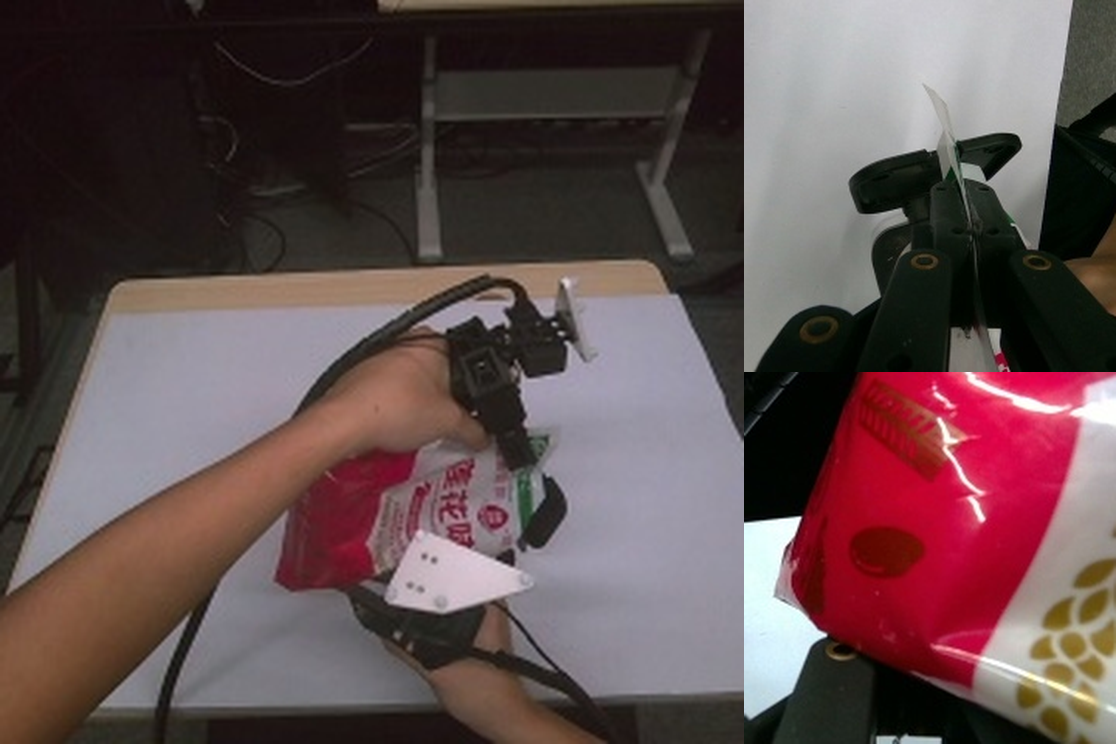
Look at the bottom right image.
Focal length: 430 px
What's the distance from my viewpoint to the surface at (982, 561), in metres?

0.064 m

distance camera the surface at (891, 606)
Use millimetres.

70 mm

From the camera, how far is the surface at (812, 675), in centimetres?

7.0 cm

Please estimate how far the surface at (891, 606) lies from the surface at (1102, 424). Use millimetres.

39 mm

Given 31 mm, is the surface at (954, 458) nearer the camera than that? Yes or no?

no

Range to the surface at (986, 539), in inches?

2.5 in

